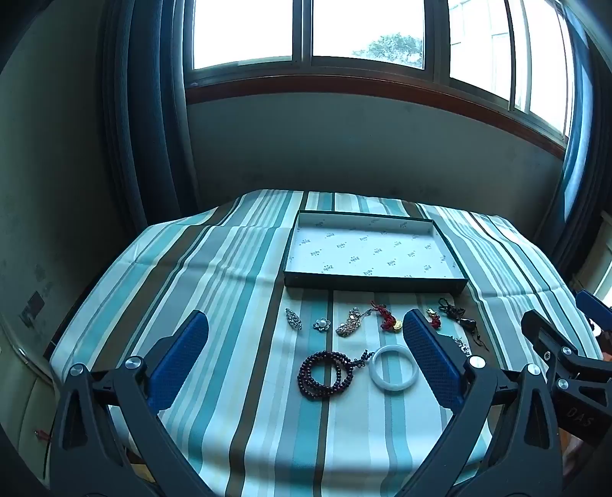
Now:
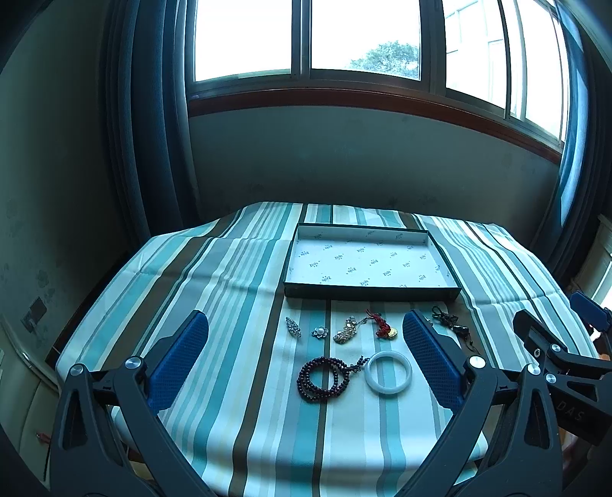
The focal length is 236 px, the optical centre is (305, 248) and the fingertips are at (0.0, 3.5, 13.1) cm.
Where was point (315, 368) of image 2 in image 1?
[317, 363]
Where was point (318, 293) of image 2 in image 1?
[319, 283]
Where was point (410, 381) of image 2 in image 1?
[417, 377]
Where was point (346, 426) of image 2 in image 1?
[349, 425]
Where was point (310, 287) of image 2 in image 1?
[312, 277]
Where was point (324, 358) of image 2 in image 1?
[326, 352]
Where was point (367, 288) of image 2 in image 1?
[371, 278]
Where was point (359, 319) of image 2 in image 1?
[363, 311]
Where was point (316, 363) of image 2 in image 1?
[317, 357]
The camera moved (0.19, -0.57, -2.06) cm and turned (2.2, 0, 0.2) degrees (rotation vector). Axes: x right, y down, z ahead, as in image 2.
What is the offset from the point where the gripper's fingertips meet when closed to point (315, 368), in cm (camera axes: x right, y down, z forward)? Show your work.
In image 1: (317, 363)
Lens distortion: small
With the camera's turn undone = (317, 363) rotated by (-2.2, 0, -0.2) degrees = (318, 374)
Parallax in y = 374 - 368 = 6 px, too small to triangulate
Estimated depth ≈ 29.3 cm
Right of the camera ≈ 1.3 cm
Down from the camera ≈ 16.5 cm
From the fingertips = (right, down, depth) - fingertips = (1.3, 16.5, 29.3) - (0.0, 3.5, 13.1) = (1.3, 13.0, 16.2) cm
Between the fingers? no
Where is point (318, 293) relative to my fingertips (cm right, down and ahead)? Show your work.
In image 1: (319, 283)
Lens distortion: small
With the camera's turn undone = (319, 283) rotated by (-2.2, 0, -0.2) degrees = (319, 292)
Parallax in x = 319 - 318 = 1 px, too small to triangulate
Estimated depth ≈ 39.3 cm
Right of the camera ≈ 2.1 cm
Down from the camera ≈ 7.7 cm
From the fingertips = (right, down, depth) - fingertips = (2.1, 7.7, 39.3) - (0.0, 3.5, 13.1) = (2.1, 4.2, 26.2) cm
Between the fingers? no
